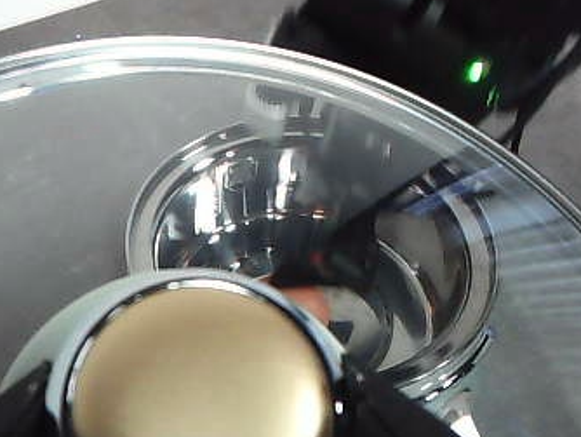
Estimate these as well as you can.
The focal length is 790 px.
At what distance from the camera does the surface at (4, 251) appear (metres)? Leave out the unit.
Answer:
0.63
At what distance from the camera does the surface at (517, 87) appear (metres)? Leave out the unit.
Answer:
0.38
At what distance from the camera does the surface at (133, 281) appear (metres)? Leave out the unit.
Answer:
0.12
